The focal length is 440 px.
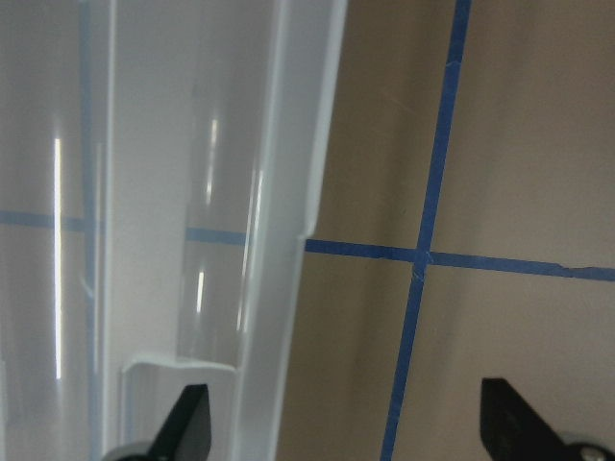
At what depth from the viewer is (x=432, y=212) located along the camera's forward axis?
322 millimetres

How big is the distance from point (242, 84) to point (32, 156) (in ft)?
0.517

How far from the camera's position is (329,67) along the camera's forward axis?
11.67 inches

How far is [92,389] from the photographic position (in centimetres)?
36.0

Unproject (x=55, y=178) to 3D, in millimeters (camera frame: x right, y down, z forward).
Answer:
(-183, -35, 315)

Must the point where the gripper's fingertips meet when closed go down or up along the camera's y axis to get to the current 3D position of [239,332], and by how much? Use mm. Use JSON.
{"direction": "down", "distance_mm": 22}

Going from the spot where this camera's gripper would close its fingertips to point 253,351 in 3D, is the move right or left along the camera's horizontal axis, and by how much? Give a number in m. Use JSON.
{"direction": "left", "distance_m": 0.058}

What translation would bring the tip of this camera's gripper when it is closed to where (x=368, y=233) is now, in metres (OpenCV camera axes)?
(0.030, -0.055, 0.166)

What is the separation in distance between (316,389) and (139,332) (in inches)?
5.80

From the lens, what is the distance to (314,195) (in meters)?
0.319

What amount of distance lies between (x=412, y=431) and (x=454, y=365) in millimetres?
69

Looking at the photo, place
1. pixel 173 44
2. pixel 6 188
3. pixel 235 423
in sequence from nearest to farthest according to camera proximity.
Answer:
pixel 173 44, pixel 6 188, pixel 235 423

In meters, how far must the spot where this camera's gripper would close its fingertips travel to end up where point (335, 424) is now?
0.233

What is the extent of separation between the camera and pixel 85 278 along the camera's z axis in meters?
0.335

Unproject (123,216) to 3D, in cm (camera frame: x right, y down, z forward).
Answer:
(-13.8, -0.8, 32.3)

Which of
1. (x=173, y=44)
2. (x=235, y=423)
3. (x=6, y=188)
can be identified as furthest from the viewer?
(x=235, y=423)

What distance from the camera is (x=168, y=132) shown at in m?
0.307

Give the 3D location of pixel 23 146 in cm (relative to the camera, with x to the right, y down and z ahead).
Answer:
(-20.3, -5.7, 30.9)

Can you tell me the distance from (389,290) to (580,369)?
170mm

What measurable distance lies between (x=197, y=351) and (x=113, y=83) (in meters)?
0.207

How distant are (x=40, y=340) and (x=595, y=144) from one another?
1.439ft

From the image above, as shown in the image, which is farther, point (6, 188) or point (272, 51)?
point (6, 188)

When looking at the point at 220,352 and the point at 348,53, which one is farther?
the point at 220,352

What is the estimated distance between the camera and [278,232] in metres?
0.326

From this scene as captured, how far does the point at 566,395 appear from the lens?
36.0cm

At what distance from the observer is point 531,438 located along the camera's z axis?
0.369 ft
